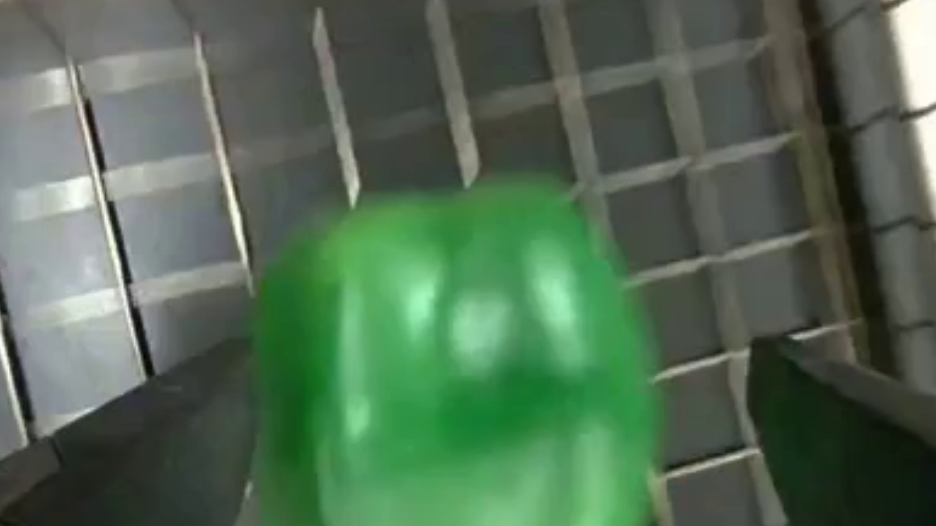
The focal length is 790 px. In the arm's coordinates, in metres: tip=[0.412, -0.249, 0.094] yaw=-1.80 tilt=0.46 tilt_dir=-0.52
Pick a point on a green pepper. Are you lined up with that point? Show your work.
Green pepper: at (461, 415)
Going straight down, the gripper lands at: (504, 371)
Offset right in the picture ≈ -0.007 m
Offset up in the picture ≈ -0.007 m
Picture right, in the arm's axes = (cos(yaw), sin(yaw)) = (cos(-1.80), sin(-1.80)) = (-0.227, -0.974)
Picture up, in the arm's axes = (-sin(yaw), cos(yaw)) = (0.974, -0.227)
Move = offset right × picture right + offset up × picture up = -0.007 × (-0.227, -0.974) + (-0.007) × (0.974, -0.227) = (-0.005, 0.008) m
New position = tip + move = (0.412, -0.249) + (-0.005, 0.008) = (0.407, -0.241) m
Length of the move = √((-0.005)² + 0.008²) = 0.009 m
Lined up (within 0.02 m)? 0.009 < 0.02, so yes
